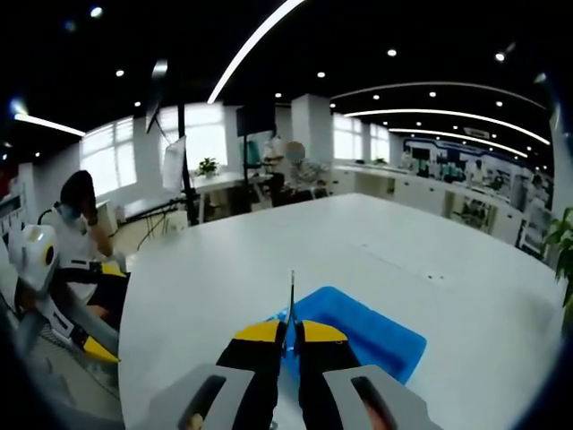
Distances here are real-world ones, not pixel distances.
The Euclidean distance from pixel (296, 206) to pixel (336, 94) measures 4183 millimetres.
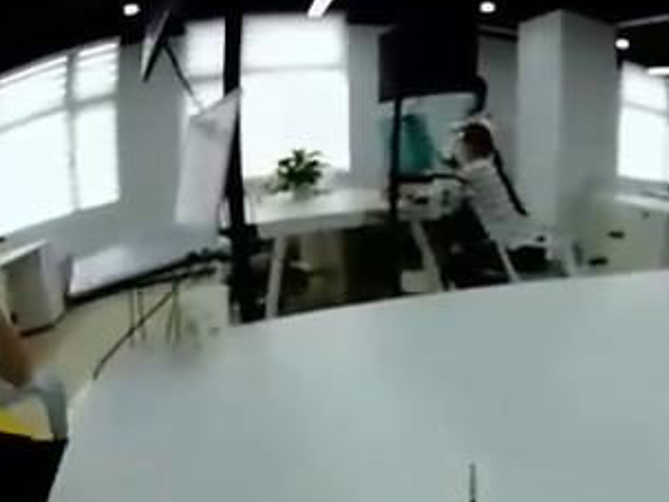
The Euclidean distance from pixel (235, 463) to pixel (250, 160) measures 4092 millimetres.
